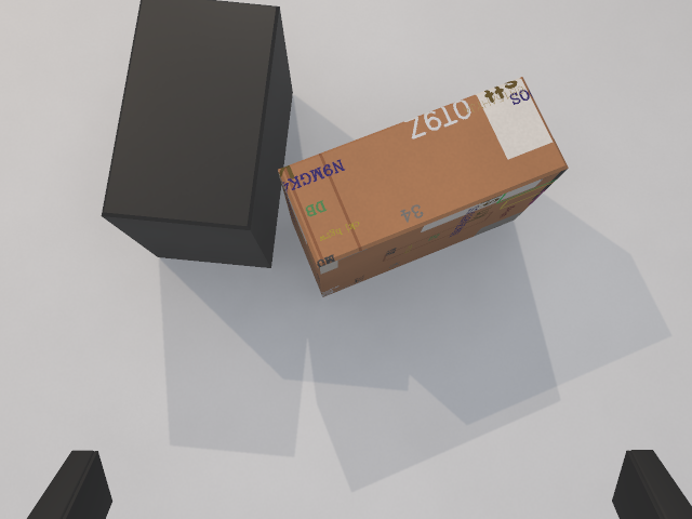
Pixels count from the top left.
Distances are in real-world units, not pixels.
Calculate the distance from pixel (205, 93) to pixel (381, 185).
Roughly 5 cm

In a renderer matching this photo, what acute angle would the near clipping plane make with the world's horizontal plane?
Roughly 12°

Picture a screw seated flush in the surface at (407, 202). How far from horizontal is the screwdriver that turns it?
Roughly 90°

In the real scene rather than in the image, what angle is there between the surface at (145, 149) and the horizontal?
Roughly 0°

